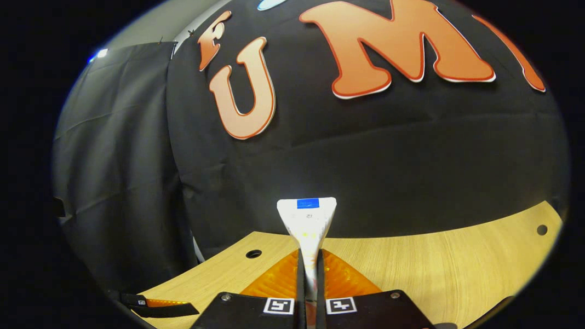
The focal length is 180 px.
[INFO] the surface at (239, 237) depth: 672 millimeters
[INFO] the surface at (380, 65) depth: 264 millimeters
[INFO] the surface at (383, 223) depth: 368 millimeters
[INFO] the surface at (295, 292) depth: 72 millimeters
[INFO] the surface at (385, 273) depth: 252 millimeters
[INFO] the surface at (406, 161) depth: 303 millimeters
